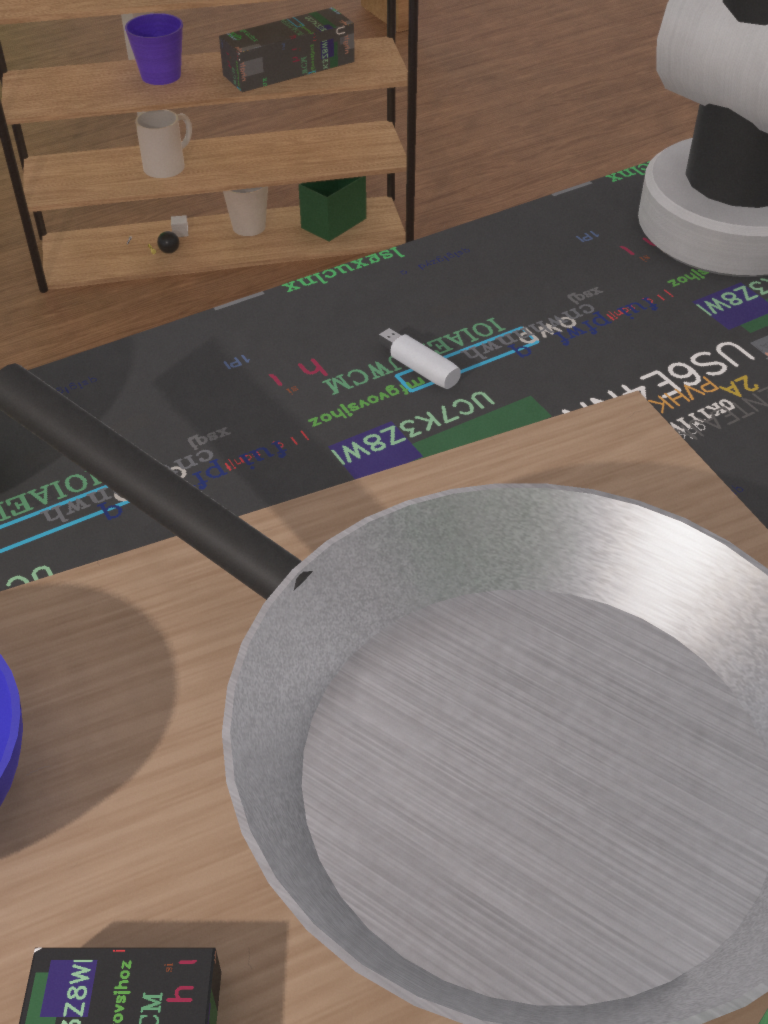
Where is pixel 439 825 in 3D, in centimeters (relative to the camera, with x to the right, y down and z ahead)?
(2.1, 12.0, 44.6)

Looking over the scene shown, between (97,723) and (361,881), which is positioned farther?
(97,723)

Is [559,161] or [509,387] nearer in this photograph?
[509,387]

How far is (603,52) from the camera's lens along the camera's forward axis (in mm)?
2703

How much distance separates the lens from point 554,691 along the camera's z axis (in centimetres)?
48.9

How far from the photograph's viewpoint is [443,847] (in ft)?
1.444

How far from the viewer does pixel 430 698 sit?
48.7cm

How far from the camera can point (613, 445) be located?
23.63 inches

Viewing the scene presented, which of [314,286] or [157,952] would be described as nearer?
[157,952]

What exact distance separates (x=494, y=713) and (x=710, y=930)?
0.117 m

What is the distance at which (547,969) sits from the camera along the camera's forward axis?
1.338ft

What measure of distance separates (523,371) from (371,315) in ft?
0.323

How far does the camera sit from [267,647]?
46.4 cm

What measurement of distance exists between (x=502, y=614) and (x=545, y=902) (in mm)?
134

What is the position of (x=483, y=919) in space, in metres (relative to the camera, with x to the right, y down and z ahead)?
(0.036, 0.147, 0.420)

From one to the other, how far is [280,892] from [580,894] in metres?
0.115

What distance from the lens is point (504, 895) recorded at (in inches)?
16.80
